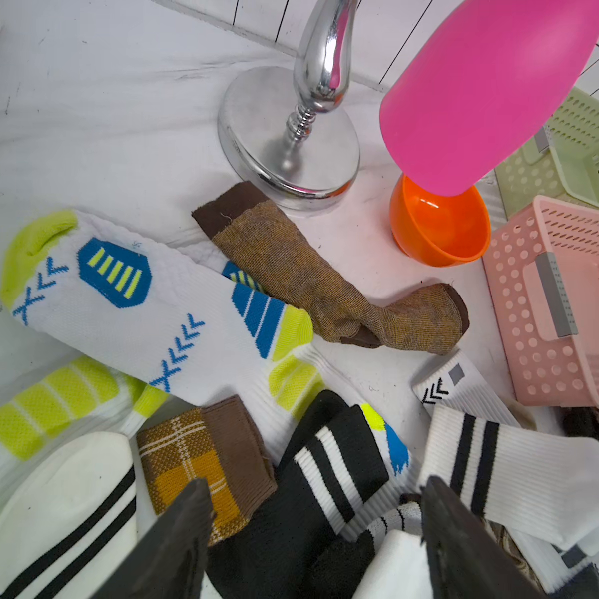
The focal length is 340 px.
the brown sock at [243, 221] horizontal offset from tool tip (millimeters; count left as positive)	45
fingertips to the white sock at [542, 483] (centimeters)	23.6
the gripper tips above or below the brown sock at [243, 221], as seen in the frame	below
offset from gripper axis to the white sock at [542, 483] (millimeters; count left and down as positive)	(-171, 131)
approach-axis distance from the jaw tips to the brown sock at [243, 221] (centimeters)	18.8
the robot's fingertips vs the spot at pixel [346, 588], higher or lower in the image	higher
